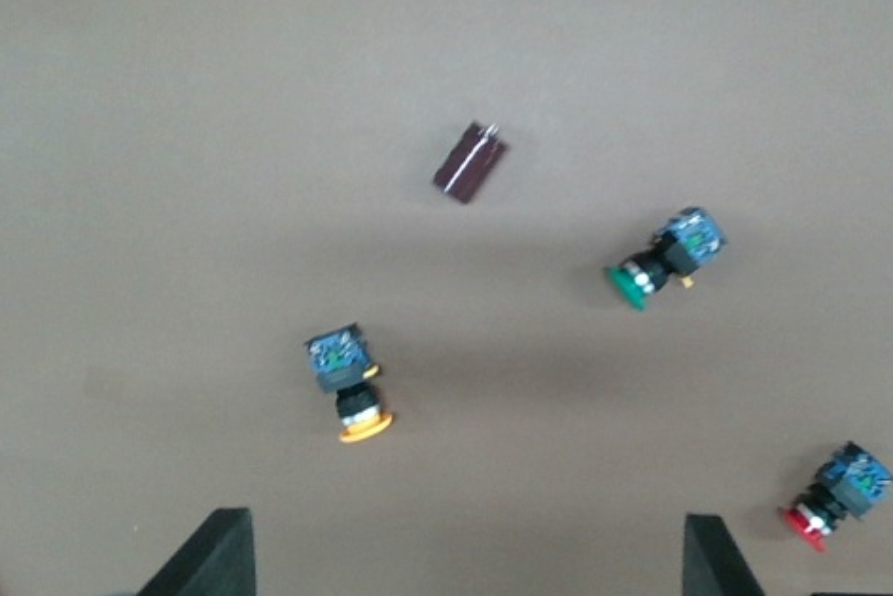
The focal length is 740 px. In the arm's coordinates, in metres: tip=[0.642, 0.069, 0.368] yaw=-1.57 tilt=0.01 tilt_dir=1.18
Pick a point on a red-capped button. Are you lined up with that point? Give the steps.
Red-capped button: at (835, 492)
Going straight down, the gripper lands at: (506, 286)
Error right in the picture ≈ 0.238 m
Error up in the picture ≈ -0.151 m
Picture right, in the arm's axes = (cos(yaw), sin(yaw)) = (cos(-1.57), sin(-1.57)) = (0.001, -1.000)
Picture up, in the arm's axes = (-sin(yaw), cos(yaw)) = (1.000, 0.001)
Move = error right × picture right + error up × picture up = 0.238 × (0.001, -1.000) + (-0.151) × (1.000, 0.001) = (-0.151, -0.238) m
New position = tip + move = (0.642, 0.069) + (-0.151, -0.238) = (0.491, -0.169) m
Distance to move = √((-0.151)² + (-0.238)²) = 0.282 m
Lined up (within 0.02 m)? 0.282 ≥ 0.02, so no
